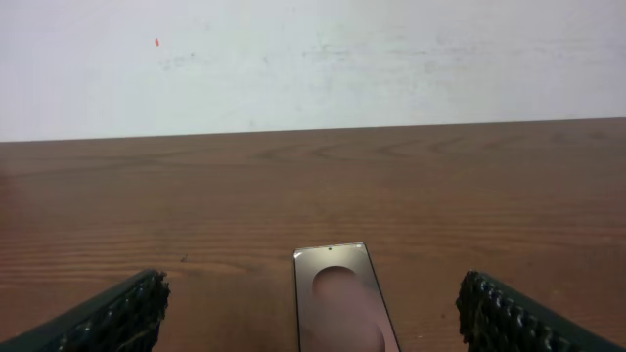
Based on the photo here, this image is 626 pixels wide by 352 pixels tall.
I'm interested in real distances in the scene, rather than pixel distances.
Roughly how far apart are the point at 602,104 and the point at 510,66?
0.250 metres

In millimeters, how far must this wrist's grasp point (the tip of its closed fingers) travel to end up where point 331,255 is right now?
229

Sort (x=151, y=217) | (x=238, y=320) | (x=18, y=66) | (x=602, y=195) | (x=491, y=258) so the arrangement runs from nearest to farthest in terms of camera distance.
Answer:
(x=238, y=320) → (x=491, y=258) → (x=151, y=217) → (x=602, y=195) → (x=18, y=66)

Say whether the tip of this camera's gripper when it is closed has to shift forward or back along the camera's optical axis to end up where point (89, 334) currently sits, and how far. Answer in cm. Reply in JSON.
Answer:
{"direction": "back", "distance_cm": 2.8}

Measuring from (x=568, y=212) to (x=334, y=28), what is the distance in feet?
1.413

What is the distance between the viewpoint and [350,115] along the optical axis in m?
0.612

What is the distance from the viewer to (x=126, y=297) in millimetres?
79

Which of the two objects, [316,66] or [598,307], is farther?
[316,66]

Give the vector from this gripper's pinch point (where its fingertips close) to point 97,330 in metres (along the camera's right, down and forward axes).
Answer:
(-0.047, 0.000, -0.026)

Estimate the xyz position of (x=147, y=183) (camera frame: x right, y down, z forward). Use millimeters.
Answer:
(-243, 10, 456)

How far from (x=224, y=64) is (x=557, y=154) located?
582mm

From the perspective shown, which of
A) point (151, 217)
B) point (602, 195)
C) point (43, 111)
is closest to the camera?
point (151, 217)

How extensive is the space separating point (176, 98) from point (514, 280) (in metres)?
0.565

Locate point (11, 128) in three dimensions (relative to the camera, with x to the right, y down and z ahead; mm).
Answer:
(-546, -86, 565)

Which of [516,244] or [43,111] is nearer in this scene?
[516,244]

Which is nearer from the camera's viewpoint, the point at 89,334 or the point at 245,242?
the point at 89,334

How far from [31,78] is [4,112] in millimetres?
89

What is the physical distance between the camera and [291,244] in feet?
1.138

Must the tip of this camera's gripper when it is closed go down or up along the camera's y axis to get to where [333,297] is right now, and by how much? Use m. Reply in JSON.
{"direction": "down", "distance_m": 0.072}

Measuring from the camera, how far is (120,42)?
0.514 metres

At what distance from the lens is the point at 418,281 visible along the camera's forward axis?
0.997ft

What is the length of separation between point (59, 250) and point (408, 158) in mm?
474

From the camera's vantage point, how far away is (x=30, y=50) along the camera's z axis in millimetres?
508

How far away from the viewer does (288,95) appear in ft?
1.905

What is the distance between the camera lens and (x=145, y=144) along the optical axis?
0.570 m

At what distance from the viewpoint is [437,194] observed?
0.428m

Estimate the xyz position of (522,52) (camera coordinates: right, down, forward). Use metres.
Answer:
(0.386, -0.231, 0.586)
